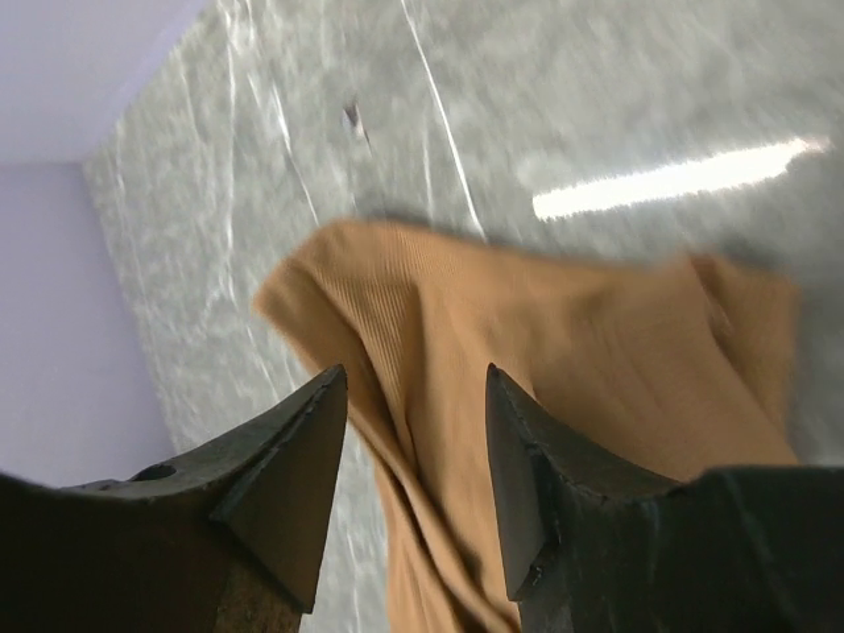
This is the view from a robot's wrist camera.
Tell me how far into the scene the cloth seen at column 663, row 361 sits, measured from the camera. 136 mm
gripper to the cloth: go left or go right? right
